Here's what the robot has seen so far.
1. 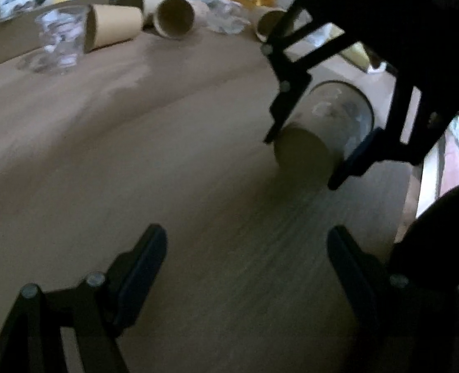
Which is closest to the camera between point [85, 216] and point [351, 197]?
point [85, 216]
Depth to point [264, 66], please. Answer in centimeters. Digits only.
34.0
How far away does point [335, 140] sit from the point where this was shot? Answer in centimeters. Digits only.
15.7
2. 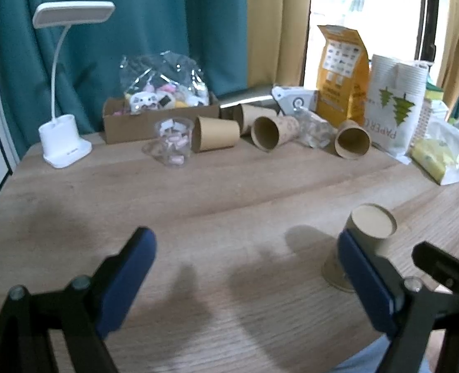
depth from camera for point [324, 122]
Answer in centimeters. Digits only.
47.9
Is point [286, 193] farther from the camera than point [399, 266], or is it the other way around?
point [286, 193]
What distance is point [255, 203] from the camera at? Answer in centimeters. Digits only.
37.4
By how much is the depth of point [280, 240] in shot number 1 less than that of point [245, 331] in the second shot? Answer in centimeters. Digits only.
4.6
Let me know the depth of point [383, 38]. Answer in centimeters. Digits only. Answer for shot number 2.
139.0
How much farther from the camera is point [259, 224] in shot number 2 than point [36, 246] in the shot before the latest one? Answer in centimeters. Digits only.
21.5
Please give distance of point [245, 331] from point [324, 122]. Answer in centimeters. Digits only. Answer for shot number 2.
41.6
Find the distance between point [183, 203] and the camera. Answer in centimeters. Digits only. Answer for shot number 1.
17.3
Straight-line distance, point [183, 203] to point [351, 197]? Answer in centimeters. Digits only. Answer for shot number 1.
14.5
